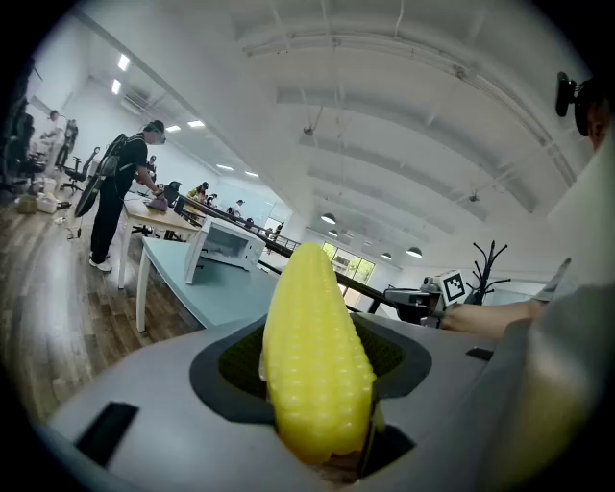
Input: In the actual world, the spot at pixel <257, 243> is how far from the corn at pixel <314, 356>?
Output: 102 centimetres
